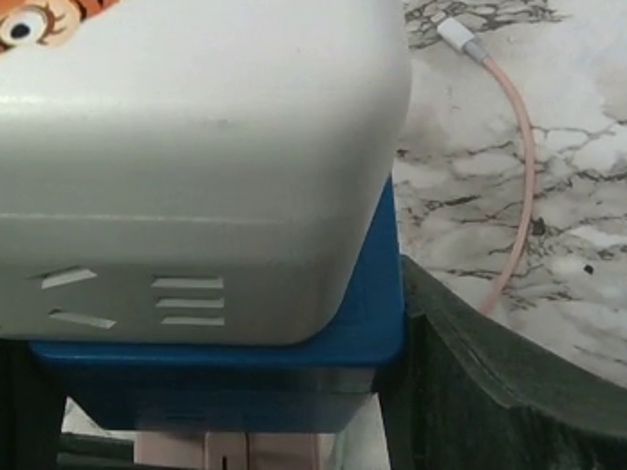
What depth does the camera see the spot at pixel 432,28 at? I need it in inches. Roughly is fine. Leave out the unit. 12
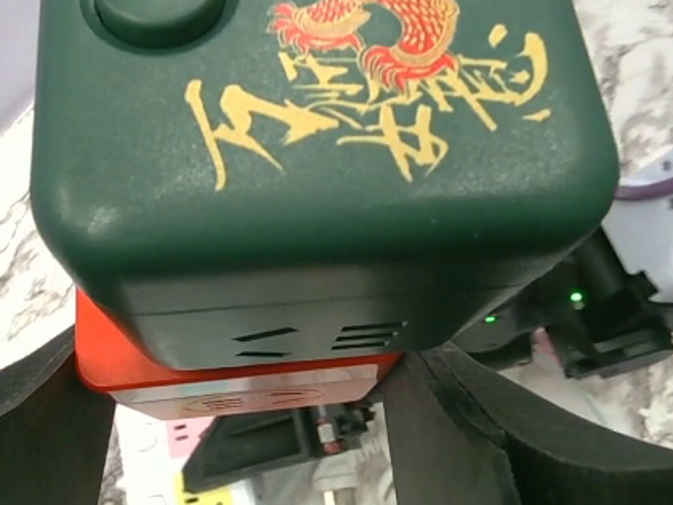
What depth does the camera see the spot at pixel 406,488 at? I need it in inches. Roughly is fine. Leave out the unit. 5
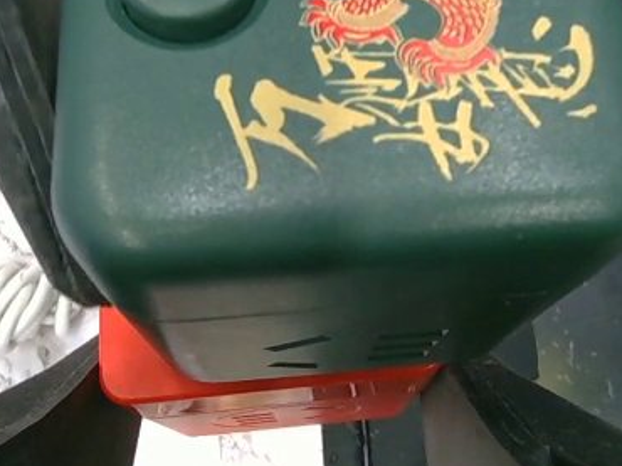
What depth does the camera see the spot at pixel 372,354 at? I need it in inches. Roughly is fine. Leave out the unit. 4
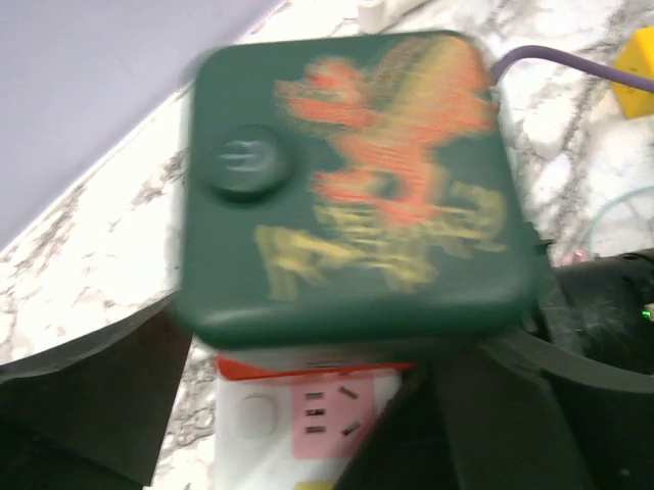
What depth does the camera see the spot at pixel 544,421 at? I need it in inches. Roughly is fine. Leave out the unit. 3
